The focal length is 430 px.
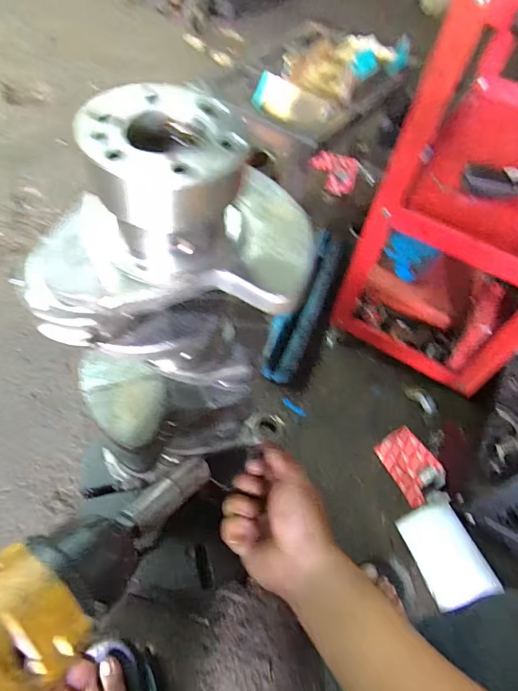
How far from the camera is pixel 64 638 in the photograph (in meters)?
0.186

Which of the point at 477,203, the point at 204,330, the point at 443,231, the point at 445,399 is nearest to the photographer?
the point at 204,330

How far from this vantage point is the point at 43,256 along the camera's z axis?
9.50 inches

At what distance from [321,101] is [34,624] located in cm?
119.8

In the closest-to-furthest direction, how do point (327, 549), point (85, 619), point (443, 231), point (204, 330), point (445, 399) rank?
point (85, 619), point (204, 330), point (327, 549), point (443, 231), point (445, 399)

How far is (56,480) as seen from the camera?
0.798 meters

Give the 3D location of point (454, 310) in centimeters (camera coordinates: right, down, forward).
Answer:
(45.9, -8.0, 105.5)

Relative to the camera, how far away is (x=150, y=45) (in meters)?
1.861

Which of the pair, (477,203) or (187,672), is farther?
(477,203)

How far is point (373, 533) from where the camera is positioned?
812mm

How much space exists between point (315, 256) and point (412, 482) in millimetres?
593

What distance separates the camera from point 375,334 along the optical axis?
100.0 cm

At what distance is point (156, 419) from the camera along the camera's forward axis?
1.135ft

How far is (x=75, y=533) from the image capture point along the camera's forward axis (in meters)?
0.220

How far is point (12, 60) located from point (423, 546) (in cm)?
221.6

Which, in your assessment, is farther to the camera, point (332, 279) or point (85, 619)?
point (332, 279)

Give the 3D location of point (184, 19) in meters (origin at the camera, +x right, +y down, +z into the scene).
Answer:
(-0.334, -1.442, 1.937)

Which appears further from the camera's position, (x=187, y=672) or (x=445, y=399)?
(x=445, y=399)

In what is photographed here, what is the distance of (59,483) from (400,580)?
2.132 ft

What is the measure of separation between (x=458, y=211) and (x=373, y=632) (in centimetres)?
77.9

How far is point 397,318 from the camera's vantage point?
1.034 m

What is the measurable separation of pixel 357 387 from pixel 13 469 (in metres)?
0.769

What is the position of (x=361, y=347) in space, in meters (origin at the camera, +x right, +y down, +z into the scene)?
(0.247, 0.006, 1.064)
